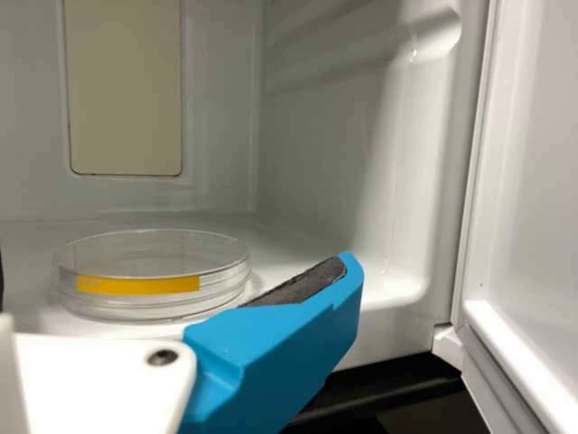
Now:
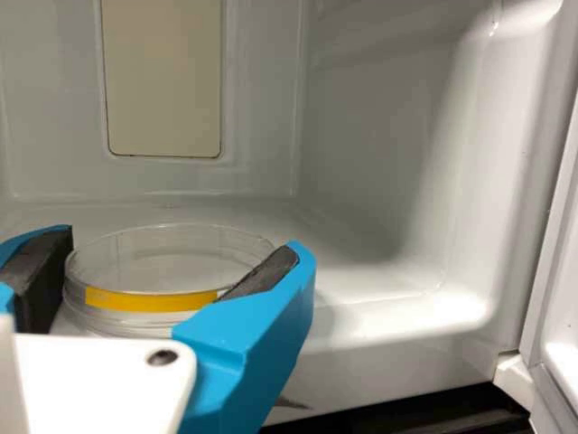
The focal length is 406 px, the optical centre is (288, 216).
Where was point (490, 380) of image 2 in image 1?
[429, 350]
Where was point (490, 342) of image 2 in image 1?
[427, 317]
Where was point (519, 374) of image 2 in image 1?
[452, 341]
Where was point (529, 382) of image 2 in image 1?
[460, 345]
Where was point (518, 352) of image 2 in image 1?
[451, 323]
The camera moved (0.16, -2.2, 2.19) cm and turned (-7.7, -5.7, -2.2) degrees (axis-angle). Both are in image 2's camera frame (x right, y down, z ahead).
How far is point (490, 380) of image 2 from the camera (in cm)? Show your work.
Match in image 1: (429, 350)
Lens distortion: small
With the camera's turn undone = (429, 350) rotated by (7.7, 5.7, 2.2) degrees = (466, 302)
Parallax in y = 302 - 380 = -78 px
Pixels from centre = 302 - 216 = 86 px
Depth = (focal length · move down - pixels from centre · move ahead) / parallax = (406 · (-2.2) - 86 · 2.19) / (-78) = (-893.2 - 188.34) / (-78) = -1081.54 / (-78) = 13.9 cm
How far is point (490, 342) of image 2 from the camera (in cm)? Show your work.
Match in image 1: (427, 317)
Lens distortion: small
With the camera's turn undone = (427, 317) rotated by (7.7, 5.7, 2.2) degrees = (467, 269)
Parallax in y = 269 - 342 = -73 px
Pixels from centre = 269 - 216 = 53 px
Depth = (focal length · move down - pixels from centre · move ahead) / parallax = (406 · (-2.2) - 53 · 2.19) / (-73) = (-893.2 - 116.07) / (-73) = -1009.27 / (-73) = 13.8 cm
